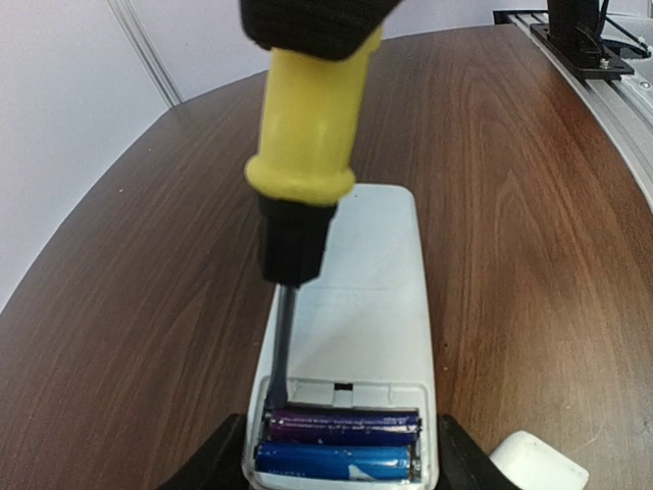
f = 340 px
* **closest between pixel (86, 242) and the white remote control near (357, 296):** the white remote control near (357, 296)
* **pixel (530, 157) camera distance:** 19 cm
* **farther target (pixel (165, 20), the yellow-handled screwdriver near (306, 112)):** pixel (165, 20)
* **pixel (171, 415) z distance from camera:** 15 cm
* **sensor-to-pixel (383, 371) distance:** 10 cm
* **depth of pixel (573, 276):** 13 cm
